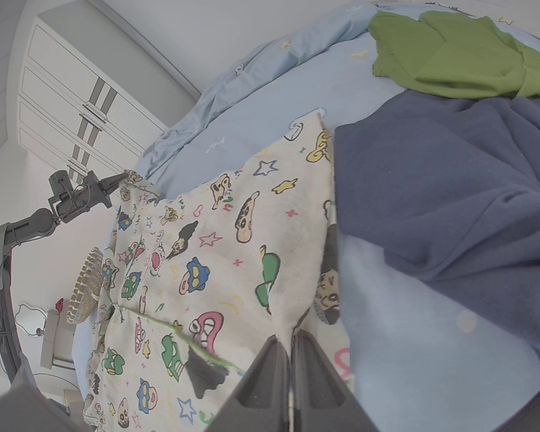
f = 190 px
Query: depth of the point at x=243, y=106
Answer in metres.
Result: 0.45 metres from the camera.
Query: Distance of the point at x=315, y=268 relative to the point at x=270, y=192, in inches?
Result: Close to 3 inches.
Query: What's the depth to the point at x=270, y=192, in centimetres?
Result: Estimated at 16 centimetres.
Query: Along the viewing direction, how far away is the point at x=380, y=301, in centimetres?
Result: That's 8 centimetres.
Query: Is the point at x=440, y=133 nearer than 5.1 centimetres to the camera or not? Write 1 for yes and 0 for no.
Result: 0
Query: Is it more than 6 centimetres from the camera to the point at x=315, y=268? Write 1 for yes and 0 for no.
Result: 1
